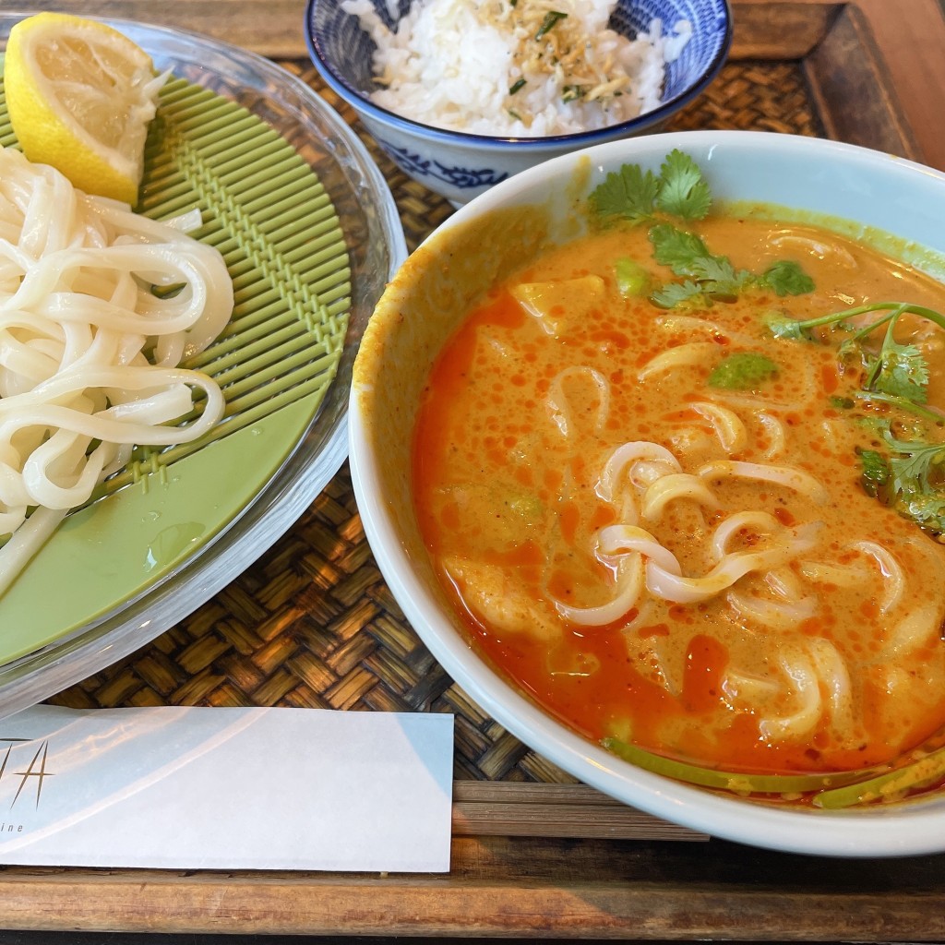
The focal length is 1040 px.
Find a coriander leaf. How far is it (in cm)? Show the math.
Pixel: (898, 368)
Edges: (887, 324), (913, 402)
Span in pixels = sqrt((913 - 887)^2 + (402 - 324)^2) = 82 px
Real span ≈ 2.3 cm
Distance = focal length * real span / span in pixels = 1040 * 2.3 / 82 = 29.2 cm
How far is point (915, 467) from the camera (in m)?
0.274
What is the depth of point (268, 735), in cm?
27.8
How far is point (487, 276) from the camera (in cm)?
30.7
